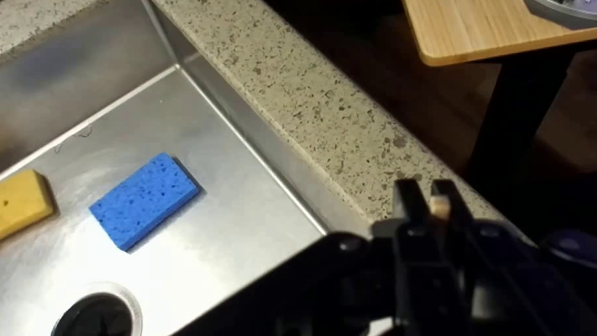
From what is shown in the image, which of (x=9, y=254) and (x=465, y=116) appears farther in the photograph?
(x=465, y=116)

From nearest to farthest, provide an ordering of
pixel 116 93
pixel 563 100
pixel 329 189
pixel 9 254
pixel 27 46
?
pixel 329 189, pixel 27 46, pixel 9 254, pixel 116 93, pixel 563 100

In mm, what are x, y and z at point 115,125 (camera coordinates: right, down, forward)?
(-244, -57, 670)

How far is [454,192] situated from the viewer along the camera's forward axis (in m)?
0.152

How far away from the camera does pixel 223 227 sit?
0.579 m

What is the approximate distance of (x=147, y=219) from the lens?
580mm

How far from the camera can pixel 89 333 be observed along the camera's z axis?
0.565 metres

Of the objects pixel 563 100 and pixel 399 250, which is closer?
pixel 399 250

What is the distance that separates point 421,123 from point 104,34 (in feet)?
3.252

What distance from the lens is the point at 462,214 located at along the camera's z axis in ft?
0.449

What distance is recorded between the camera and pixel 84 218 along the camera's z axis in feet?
2.015

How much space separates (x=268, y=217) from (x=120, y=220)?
0.172 m

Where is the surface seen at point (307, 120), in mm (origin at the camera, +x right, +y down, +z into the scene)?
(9, -44, 446)

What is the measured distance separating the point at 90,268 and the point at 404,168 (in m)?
0.393

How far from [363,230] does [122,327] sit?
1.020 ft

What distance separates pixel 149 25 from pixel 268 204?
279 millimetres

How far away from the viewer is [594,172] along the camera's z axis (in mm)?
1192

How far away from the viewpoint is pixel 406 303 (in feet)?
0.297

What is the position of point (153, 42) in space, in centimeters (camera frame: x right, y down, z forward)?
(-19.1, -16.7, 65.9)

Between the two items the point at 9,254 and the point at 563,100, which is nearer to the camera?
the point at 9,254

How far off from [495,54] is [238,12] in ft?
0.952

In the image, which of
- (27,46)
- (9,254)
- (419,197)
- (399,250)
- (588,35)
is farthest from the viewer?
(9,254)

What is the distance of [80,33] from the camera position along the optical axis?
58.7cm
